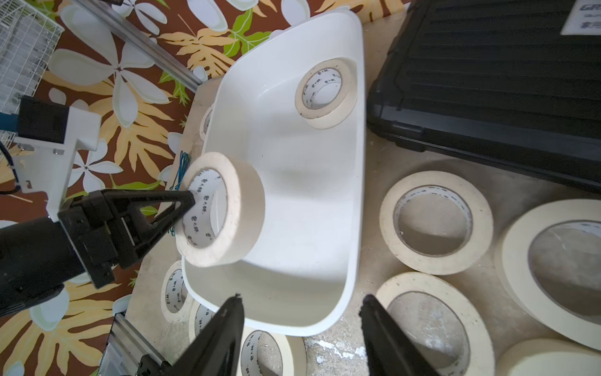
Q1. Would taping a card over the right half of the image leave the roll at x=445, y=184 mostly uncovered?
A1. No.

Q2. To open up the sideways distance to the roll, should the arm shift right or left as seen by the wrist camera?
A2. Left.

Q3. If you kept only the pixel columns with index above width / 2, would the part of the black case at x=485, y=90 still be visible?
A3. Yes.

